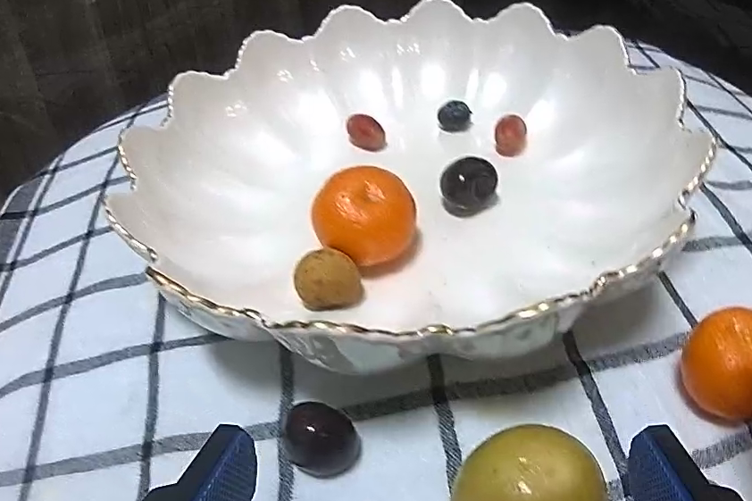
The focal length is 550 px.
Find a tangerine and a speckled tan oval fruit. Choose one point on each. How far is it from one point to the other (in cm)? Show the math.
Tangerine: at (361, 214), depth ≈ 23.2 cm
Speckled tan oval fruit: at (326, 275), depth ≈ 22.1 cm
Gap in the image plane ≈ 2.9 cm
Depth gap = 23.2 - 22.1 = 1.1 cm
Straight-line distance = √(gap in the image plane² + depth gap²) = √(2.9² + 1.1²) = 3.1 cm
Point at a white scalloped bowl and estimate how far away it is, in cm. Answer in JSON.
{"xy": [589, 214], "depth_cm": 26.7}
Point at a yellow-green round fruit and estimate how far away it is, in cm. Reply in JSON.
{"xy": [530, 496], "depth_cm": 14.1}
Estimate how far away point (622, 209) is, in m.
0.256
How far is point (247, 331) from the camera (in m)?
0.180
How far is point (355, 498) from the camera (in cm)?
18.3
